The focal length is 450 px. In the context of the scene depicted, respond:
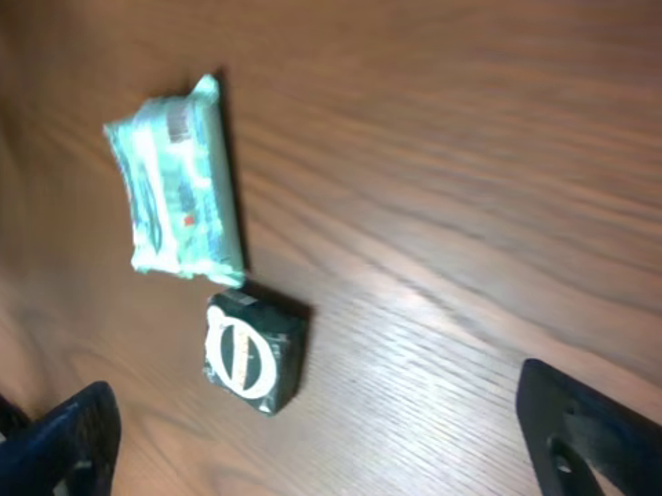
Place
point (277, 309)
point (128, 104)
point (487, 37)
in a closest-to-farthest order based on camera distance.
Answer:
1. point (487, 37)
2. point (277, 309)
3. point (128, 104)

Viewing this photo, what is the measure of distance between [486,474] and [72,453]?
0.750ft

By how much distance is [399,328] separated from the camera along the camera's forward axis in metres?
0.247

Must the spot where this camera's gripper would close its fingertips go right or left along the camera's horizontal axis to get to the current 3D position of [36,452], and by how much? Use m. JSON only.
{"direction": "left", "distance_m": 0.038}

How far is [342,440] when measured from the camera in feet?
0.944

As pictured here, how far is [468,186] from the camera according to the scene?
0.688 ft

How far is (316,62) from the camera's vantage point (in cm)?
23.1

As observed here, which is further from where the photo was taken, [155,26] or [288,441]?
[288,441]

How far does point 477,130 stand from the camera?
202 millimetres

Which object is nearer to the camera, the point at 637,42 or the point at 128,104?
the point at 637,42

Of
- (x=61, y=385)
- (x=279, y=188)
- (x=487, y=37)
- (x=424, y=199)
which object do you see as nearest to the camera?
(x=487, y=37)

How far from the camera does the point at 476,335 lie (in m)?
0.226

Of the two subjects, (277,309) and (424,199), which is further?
(277,309)

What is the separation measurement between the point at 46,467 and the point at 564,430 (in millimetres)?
80

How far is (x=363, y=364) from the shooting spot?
10.41 inches

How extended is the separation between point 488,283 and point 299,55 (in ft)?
0.494

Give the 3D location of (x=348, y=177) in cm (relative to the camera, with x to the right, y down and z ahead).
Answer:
(0.9, -3.8, 23.9)

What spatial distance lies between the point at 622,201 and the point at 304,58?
6.36 inches

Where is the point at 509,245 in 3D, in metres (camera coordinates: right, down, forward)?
(0.081, -0.001, 0.207)

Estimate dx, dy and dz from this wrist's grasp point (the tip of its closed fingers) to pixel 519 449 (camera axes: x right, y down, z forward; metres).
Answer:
(0.042, 0.004, -0.007)

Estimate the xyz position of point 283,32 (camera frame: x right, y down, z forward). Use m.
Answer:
(-0.026, -0.115, 0.236)

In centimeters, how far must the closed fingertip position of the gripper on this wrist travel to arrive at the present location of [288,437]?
23.9

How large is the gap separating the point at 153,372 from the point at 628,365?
13.28 inches

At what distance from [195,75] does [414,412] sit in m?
0.241

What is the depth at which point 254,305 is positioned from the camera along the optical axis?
0.284 metres

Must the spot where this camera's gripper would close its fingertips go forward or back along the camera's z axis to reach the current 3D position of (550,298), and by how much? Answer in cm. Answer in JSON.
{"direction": "forward", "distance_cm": 11.0}

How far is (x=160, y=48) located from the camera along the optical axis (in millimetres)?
282
